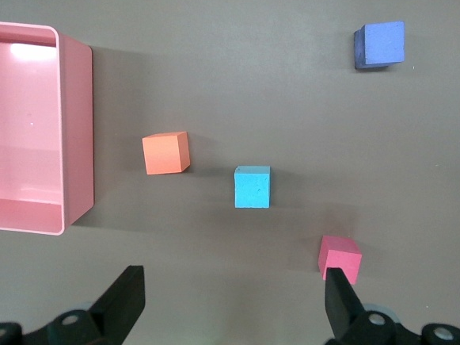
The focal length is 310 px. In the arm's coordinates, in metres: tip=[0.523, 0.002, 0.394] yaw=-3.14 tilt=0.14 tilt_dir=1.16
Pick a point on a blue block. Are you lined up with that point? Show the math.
Blue block: at (378, 43)
Where the gripper would land: (262, 145)
Error right in the picture: about 0.181 m
Error up in the picture: about 0.164 m
Picture right, in the arm's axes = (cos(yaw), sin(yaw)) = (cos(-3.14), sin(-3.14)) = (-1.000, -0.002)
Picture up, in the arm's axes = (-sin(yaw), cos(yaw)) = (0.002, -1.000)
Move = error right * picture right + error up * picture up = 0.181 * (-1.000, -0.002) + 0.164 * (0.002, -1.000) = (-0.181, -0.164) m
New position = tip + move = (0.523, 0.002) + (-0.181, -0.164) = (0.342, -0.162) m
Length of the move = sqrt((-0.181)^2 + (-0.164)^2) = 0.244 m
Lined up (within 0.02 m)? 0.244 >= 0.02, so no
